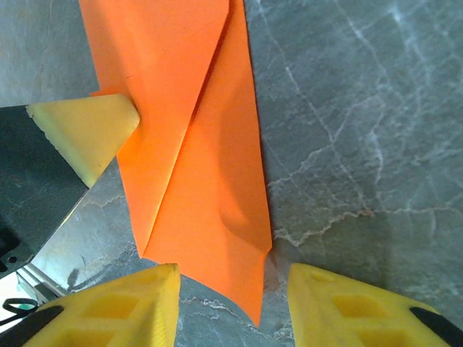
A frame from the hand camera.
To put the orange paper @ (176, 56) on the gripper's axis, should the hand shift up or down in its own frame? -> up
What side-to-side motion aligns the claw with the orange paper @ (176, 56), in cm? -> 2.2 cm left
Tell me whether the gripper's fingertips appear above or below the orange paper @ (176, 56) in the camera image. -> below
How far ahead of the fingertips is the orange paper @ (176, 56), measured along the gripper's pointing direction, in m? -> ~0.045 m
